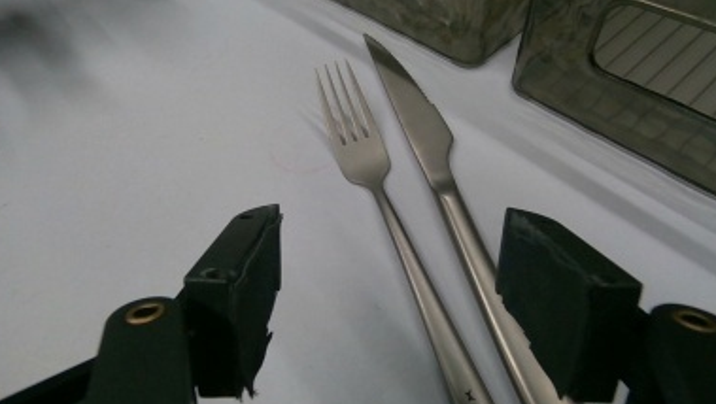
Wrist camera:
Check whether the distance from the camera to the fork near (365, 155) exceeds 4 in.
yes
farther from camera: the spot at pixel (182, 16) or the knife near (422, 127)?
the spot at pixel (182, 16)
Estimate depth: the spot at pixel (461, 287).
~6.0 in
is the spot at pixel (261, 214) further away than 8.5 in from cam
no
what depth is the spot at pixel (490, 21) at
~8.1 in
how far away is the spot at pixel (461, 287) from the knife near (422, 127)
~3.2 in
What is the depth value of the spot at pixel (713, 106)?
~5.7 in
